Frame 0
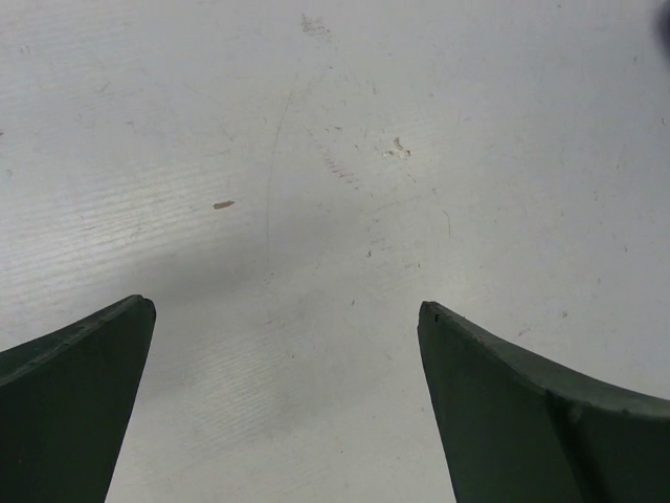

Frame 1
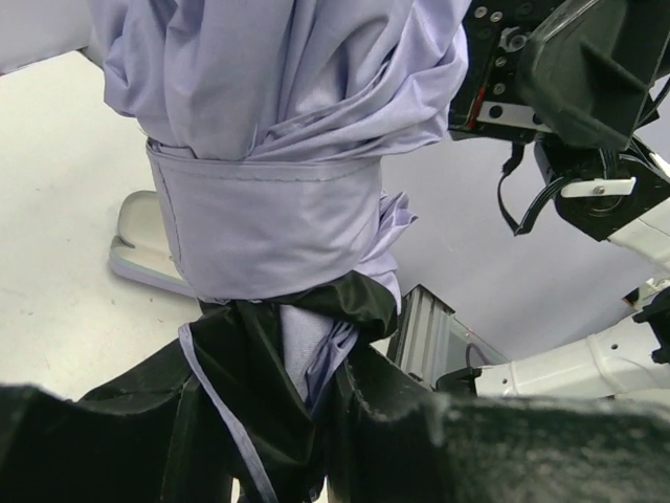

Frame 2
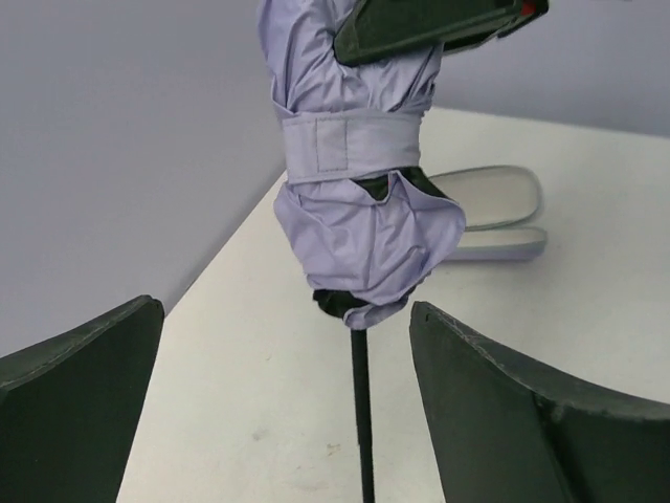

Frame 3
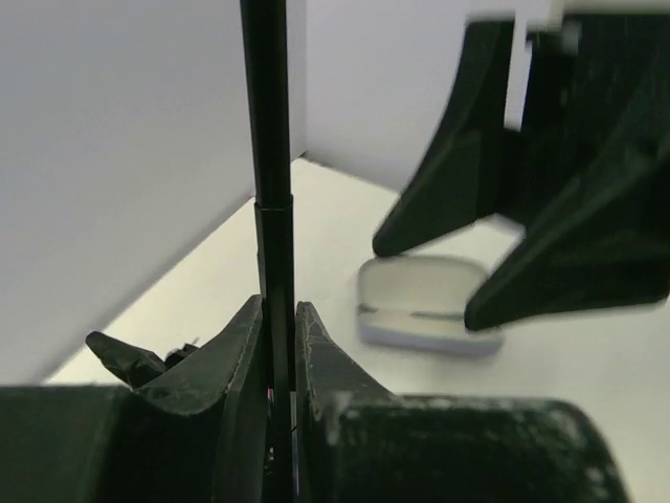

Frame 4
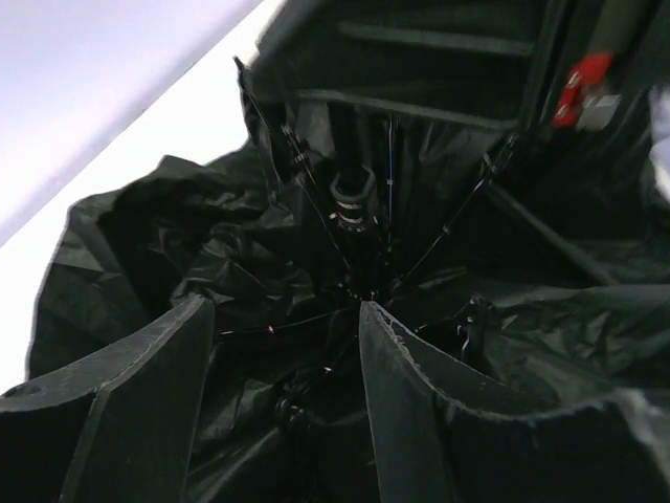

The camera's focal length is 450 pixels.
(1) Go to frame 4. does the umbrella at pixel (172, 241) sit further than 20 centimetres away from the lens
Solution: Yes
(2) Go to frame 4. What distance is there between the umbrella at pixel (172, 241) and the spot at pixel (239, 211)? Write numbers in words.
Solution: Five centimetres
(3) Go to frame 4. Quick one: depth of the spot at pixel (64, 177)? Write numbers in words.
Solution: Forty-seven centimetres
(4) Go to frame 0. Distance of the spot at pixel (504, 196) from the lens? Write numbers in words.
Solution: Thirty-five centimetres
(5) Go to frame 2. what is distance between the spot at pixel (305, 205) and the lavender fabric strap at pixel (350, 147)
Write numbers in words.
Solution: Four centimetres
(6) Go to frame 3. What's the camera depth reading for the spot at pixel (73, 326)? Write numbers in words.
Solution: Fifty-seven centimetres
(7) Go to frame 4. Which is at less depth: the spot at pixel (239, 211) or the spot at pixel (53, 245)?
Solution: The spot at pixel (239, 211)
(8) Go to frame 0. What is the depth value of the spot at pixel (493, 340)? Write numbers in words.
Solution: Eleven centimetres
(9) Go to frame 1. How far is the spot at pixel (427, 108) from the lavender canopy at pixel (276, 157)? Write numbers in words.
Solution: Three centimetres
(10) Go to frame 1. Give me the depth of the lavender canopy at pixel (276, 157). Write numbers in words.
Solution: Eight centimetres
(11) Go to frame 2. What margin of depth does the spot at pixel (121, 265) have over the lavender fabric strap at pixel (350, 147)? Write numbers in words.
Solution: Forty-two centimetres
